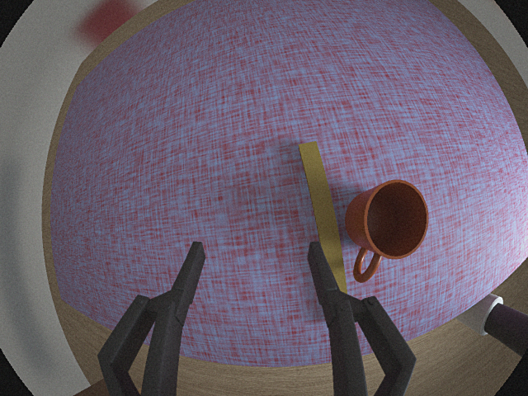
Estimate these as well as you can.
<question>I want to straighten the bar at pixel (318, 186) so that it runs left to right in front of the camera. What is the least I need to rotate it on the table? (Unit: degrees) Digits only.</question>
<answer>79</answer>
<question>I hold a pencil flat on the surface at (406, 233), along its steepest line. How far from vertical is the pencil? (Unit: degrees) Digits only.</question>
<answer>0</answer>
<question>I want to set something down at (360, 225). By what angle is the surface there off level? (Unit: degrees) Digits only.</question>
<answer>90</answer>
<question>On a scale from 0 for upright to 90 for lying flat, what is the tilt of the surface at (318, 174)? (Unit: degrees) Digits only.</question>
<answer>90</answer>
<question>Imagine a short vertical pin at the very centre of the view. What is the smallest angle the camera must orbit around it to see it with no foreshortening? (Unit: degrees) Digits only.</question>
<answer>77</answer>
